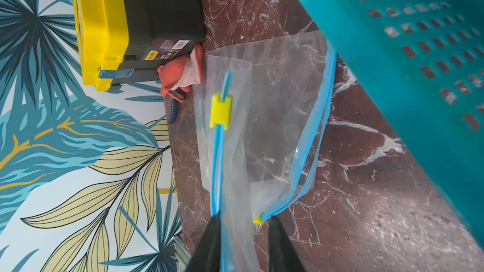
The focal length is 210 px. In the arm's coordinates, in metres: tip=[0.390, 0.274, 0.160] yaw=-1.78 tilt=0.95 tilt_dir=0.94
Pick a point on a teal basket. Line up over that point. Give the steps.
Teal basket: pixel (391, 25)
Where the gripper would land: (377, 155)
Error right in the image ≈ 0.032 m
Error up in the image ≈ 0.085 m
Image right, in the arm's axes = (cos(yaw), sin(yaw)) = (cos(-1.78), sin(-1.78)) = (-0.208, -0.978)
Image up, in the arm's axes = (-sin(yaw), cos(yaw)) = (0.978, -0.208)
Move = error right * image right + error up * image up = 0.032 * (-0.208, -0.978) + 0.085 * (0.978, -0.208) = (0.076, -0.049) m
Target = tip + move = (0.390, 0.274) + (0.076, -0.049) = (0.466, 0.225) m
Distance to move = sqrt(0.076^2 + (-0.049)^2) = 0.090 m
Already lined up (within 0.02 m)? 0.090 >= 0.02, so no
